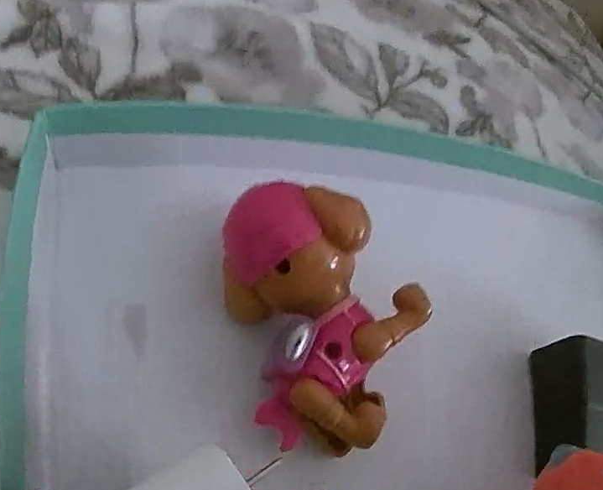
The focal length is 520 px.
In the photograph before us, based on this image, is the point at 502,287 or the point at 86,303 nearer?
the point at 86,303

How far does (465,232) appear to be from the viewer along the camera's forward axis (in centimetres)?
21.2

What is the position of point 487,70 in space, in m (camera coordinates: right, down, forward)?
(0.116, -0.109, 0.289)

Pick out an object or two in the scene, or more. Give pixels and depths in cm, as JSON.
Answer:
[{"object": "pink-and-brown toy dog", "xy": [310, 319], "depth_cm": 14.5}, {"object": "black block", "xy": [587, 394], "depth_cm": 16.2}, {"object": "teal-rimmed white box", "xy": [18, 268], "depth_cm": 12.3}]

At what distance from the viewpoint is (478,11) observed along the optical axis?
33.2 centimetres

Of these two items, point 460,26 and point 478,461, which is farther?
point 460,26

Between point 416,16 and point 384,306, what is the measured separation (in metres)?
0.20

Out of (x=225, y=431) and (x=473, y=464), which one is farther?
(x=473, y=464)

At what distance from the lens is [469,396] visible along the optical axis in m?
0.18

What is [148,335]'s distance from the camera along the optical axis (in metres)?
0.15

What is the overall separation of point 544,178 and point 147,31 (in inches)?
7.36

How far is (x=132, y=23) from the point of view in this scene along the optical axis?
0.21 meters

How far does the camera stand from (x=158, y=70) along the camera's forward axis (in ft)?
0.67

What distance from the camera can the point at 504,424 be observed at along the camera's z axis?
17.7 cm

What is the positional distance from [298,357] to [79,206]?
0.09m

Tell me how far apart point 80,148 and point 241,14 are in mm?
114

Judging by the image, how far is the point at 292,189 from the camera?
0.476ft

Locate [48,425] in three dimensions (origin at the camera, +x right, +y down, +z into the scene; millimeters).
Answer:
(-72, 50, 127)
